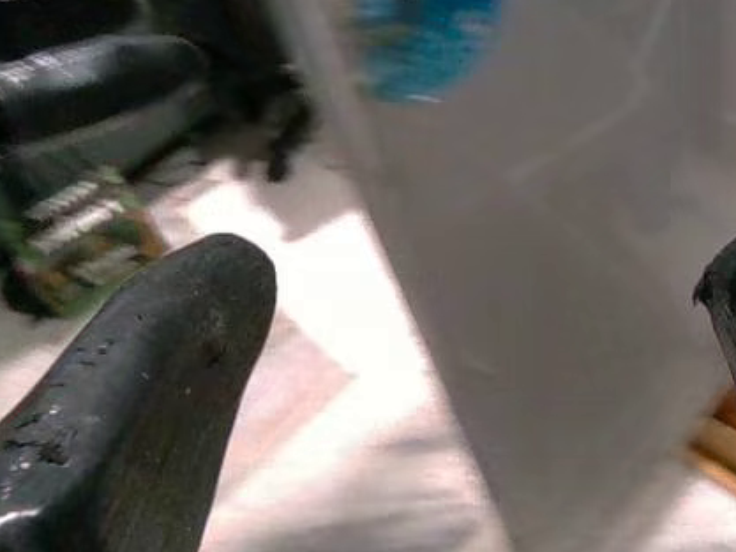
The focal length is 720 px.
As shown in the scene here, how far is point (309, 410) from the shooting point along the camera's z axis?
1.124m

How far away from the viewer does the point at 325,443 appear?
3.499 feet

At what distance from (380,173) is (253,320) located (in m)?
0.220

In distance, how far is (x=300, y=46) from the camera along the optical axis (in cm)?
27.3

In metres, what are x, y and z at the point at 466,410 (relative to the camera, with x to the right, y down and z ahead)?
(0.060, 0.081, 0.425)

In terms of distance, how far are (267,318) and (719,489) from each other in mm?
873

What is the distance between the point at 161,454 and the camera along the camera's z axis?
70 millimetres

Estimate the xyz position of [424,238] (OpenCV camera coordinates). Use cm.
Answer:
(2.8, -1.8, 34.1)

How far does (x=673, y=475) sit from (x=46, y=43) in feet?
2.694

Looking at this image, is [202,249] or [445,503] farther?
[445,503]

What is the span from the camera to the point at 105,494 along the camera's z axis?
61 mm

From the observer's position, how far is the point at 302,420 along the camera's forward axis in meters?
1.112

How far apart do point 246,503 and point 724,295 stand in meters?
1.018

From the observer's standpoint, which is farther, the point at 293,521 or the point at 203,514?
the point at 293,521

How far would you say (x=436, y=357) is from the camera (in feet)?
1.275

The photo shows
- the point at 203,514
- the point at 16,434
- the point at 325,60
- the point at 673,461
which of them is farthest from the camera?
the point at 673,461

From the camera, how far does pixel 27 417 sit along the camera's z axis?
64 mm

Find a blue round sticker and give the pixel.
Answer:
[426,6]
